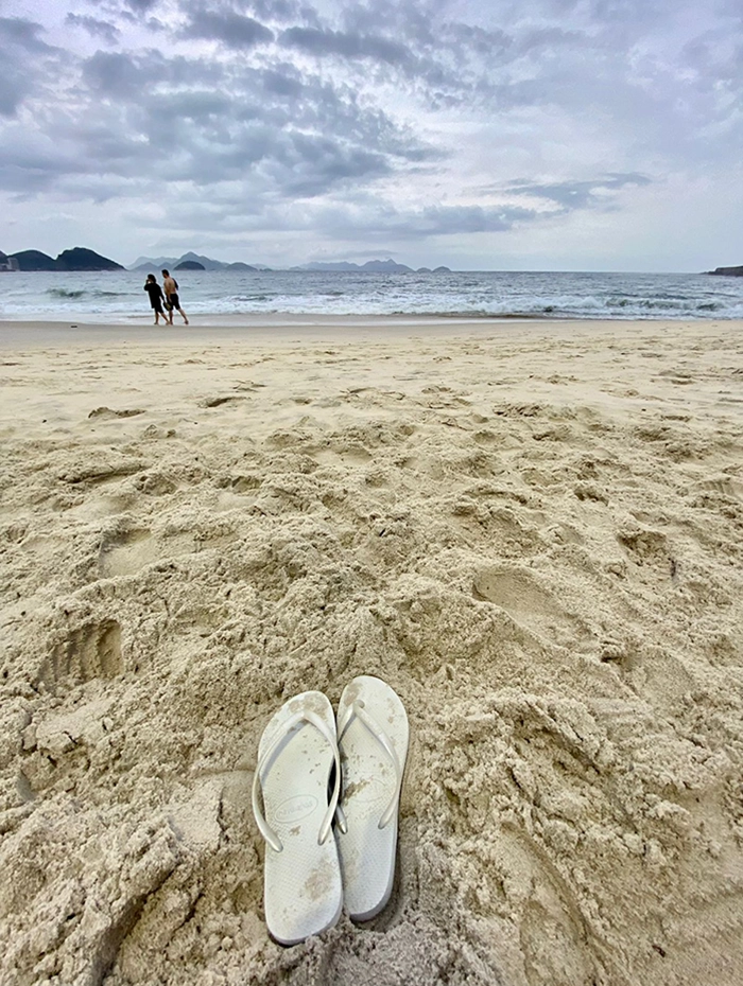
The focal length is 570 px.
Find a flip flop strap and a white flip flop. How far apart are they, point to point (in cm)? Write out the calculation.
Flip flop strap: pixel (266, 758), depth ≈ 59.2 cm
White flip flop: pixel (299, 819), depth ≈ 55.1 cm
Difference across the image ≈ 5.6 cm
Depth difference = 59.2 - 55.1 = 4.1 cm
Total distance = √(difference across the image² + depth difference²) = √(5.6² + 4.1²) = 6.9 cm
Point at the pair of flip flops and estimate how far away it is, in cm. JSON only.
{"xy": [314, 806], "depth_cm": 56.5}
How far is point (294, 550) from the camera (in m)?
0.820
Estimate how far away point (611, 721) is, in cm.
60.7
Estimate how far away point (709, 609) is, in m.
0.751
